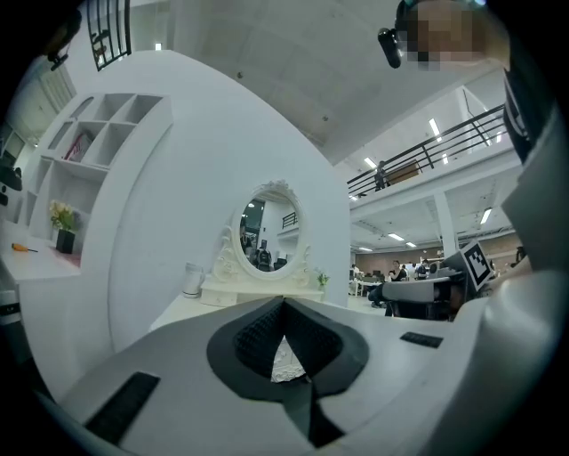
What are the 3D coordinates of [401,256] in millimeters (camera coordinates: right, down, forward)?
(5782, 1417, 5334)

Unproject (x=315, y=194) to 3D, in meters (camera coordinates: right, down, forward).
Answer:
(0.292, -0.316, 1.248)

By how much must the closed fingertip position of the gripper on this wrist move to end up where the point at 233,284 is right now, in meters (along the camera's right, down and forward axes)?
(-0.309, 0.281, 0.612)

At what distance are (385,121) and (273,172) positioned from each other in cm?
457.4

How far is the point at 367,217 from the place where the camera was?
3779mm

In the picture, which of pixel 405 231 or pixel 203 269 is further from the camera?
pixel 405 231

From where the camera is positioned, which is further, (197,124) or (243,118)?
(243,118)

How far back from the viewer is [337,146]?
14.887 ft

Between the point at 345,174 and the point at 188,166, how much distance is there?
244.14 inches

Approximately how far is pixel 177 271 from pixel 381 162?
494.5 cm

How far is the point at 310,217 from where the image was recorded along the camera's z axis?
1159 millimetres

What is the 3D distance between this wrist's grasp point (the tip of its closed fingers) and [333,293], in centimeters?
122.9

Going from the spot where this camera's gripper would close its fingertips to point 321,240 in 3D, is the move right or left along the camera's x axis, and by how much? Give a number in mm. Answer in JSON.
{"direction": "right", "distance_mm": 317}

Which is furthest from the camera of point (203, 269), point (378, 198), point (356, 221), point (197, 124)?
point (356, 221)

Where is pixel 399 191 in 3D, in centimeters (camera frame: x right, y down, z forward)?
(260.7, -82.9, 243.7)

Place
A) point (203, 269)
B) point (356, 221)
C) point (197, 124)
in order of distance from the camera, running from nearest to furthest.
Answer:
point (203, 269), point (197, 124), point (356, 221)

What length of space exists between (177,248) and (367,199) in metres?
4.185

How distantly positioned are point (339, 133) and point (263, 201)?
5013mm

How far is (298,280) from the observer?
0.916m

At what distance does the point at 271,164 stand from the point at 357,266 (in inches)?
282.36

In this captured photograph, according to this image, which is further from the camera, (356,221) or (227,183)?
(356,221)

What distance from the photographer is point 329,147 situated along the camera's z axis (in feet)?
15.650

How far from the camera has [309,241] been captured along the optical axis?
103.0 cm

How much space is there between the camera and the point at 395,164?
3.071 metres

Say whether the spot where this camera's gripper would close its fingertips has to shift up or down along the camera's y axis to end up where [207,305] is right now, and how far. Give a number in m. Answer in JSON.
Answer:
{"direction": "down", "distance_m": 0.320}

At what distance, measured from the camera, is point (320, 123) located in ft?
12.976

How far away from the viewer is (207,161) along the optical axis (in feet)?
2.722
